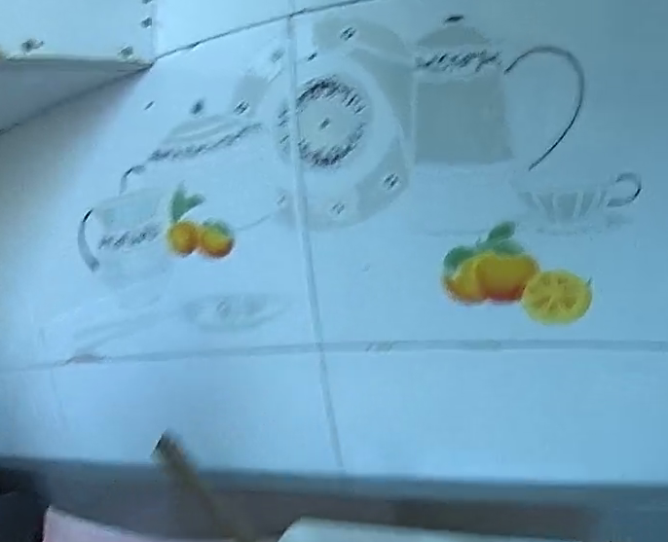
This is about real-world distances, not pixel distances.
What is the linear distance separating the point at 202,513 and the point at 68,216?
301 mm

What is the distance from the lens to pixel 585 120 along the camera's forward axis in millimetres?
349

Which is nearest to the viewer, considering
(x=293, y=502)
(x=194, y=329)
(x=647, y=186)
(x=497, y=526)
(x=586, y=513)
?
(x=647, y=186)

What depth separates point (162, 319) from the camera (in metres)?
0.507

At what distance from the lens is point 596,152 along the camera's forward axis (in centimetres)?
35.0

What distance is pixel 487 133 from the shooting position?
376 mm

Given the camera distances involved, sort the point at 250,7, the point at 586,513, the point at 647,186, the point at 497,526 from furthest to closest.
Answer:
the point at 250,7, the point at 497,526, the point at 586,513, the point at 647,186

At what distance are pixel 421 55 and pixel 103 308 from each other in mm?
348

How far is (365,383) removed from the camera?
17.47 inches

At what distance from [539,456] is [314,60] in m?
0.332

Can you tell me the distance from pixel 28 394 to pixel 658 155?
644 mm

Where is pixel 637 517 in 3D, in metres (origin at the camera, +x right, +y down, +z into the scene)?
(0.208, 0.167, 0.351)

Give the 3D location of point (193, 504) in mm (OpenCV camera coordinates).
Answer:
(-136, 200, 509)

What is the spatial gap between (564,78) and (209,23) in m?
0.266

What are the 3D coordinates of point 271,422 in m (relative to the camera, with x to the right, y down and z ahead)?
(-0.054, 0.122, 0.485)

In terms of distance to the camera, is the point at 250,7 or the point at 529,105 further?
the point at 250,7

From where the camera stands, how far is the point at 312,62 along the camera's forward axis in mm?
414

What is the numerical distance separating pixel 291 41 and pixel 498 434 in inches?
12.86

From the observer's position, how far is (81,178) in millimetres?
515

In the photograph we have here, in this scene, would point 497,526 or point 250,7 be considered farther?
point 250,7

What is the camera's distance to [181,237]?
1.584ft

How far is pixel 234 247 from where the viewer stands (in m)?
0.465

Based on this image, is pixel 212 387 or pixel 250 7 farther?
pixel 212 387
